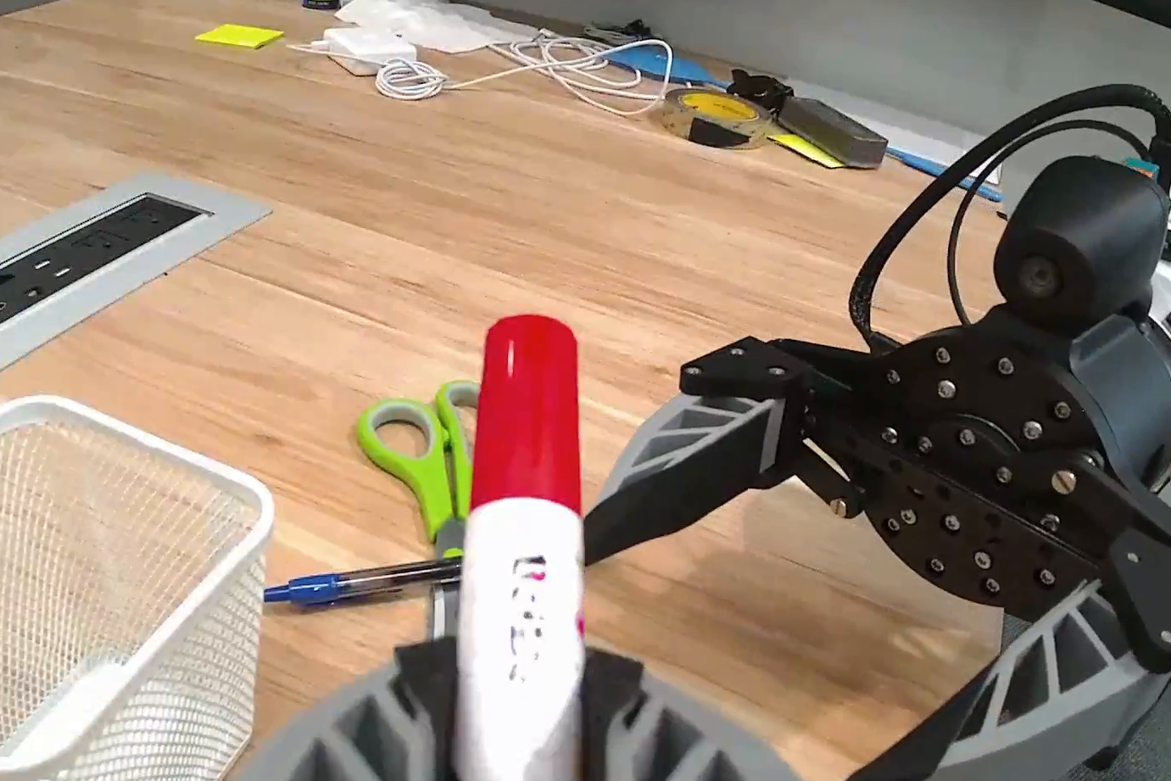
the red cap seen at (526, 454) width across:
0.016 m
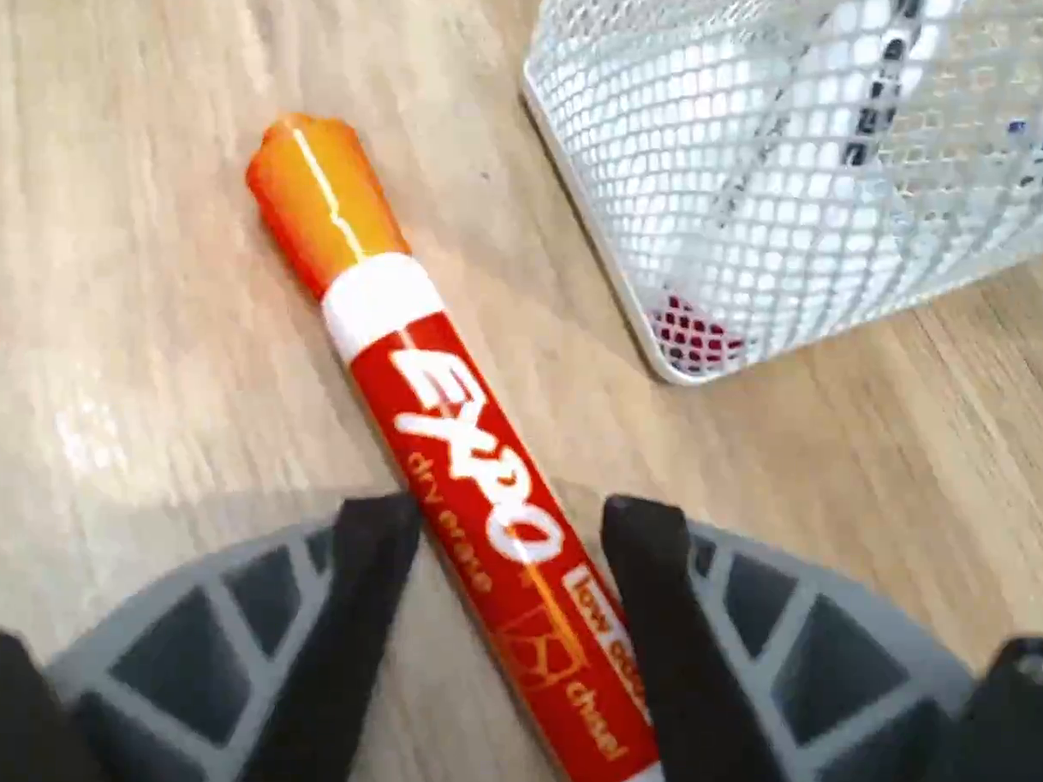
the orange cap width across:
0.018 m
